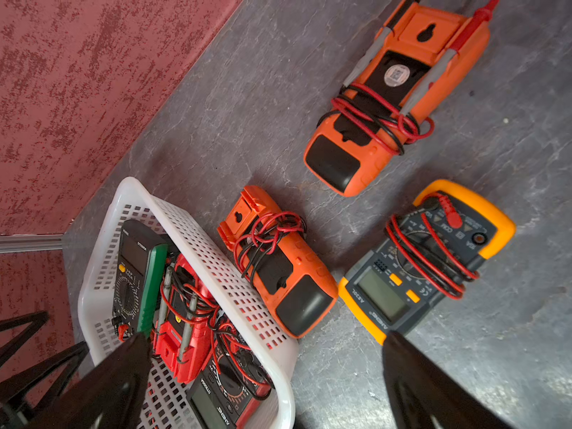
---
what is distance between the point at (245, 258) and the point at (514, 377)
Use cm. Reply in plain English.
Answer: Approximately 26 cm.
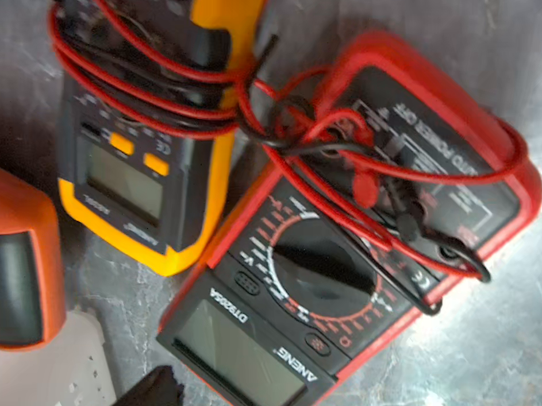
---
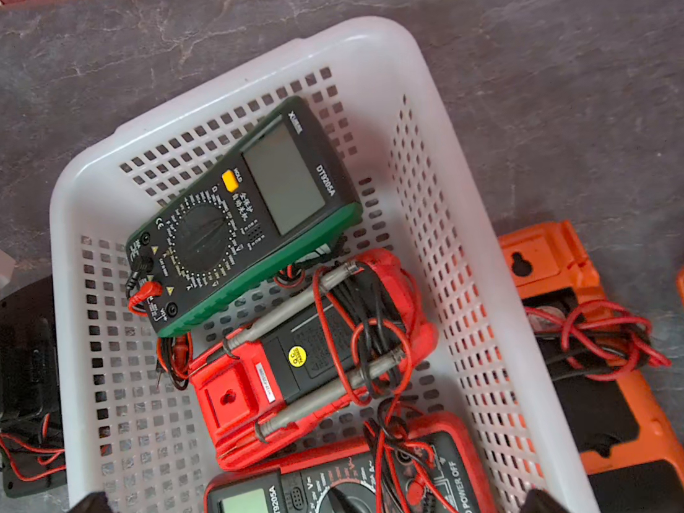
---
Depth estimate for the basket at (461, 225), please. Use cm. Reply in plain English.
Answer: About 22 cm from the camera.
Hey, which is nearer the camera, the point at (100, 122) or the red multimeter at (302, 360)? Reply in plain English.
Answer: Closer: the red multimeter at (302, 360)
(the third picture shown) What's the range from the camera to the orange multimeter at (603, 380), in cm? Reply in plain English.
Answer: Roughly 23 cm from the viewpoint.
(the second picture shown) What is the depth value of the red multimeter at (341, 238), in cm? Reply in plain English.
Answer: 15 cm.
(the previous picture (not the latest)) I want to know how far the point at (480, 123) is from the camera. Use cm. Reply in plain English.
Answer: Estimated at 12 cm.
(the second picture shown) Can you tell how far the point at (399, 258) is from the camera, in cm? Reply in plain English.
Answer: 15 cm or so.
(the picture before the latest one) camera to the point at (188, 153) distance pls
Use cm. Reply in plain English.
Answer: 16 cm or so.
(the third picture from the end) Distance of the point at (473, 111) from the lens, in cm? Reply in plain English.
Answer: About 24 cm.
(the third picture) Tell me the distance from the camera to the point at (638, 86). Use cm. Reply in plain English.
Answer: I'd estimate 32 cm.
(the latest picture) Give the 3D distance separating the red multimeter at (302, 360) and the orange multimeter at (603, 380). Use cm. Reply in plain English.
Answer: 17 cm or so.
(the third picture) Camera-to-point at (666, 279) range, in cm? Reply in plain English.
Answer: 29 cm, roughly.
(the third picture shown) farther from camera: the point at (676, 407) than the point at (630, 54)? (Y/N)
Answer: N
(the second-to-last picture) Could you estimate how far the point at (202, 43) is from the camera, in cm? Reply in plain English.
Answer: Close to 14 cm.
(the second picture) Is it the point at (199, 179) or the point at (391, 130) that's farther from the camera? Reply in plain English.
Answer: The point at (199, 179) is farther.
